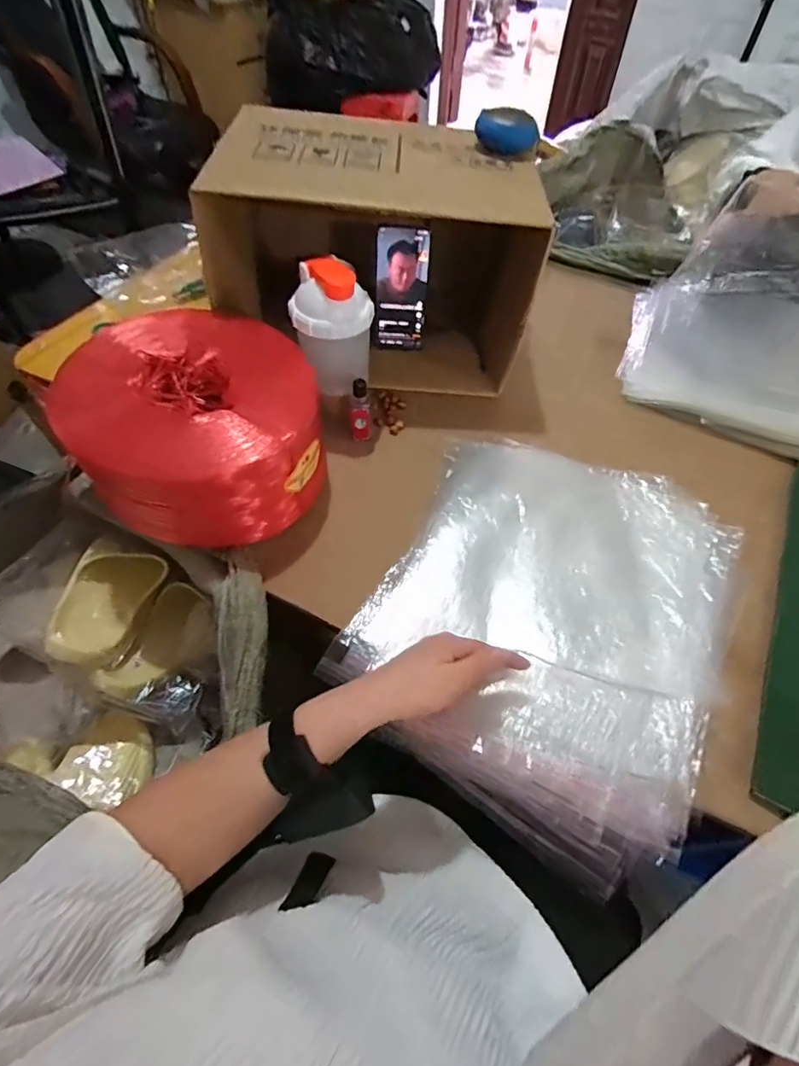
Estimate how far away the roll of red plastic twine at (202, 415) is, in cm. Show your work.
Edge pixels: (47, 424), (320, 424)
True span across the view ~ 32.0 cm
Apparent span = 320 - 47 = 273 px
Focal length ~ 490 px
Depth = focal length * true span / apparent span = 490 * 32.0 / 273 = 57.4 cm
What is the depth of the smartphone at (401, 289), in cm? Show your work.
Edge pixels: (404, 227), (400, 350)
True span across the view ~ 18.1 cm
Apparent span = sqrt((404 - 400)**2 + (350 - 227)**2) = 123 px
Depth = focal length * true span / apparent span = 490 * 18.1 / 123 = 72.1 cm
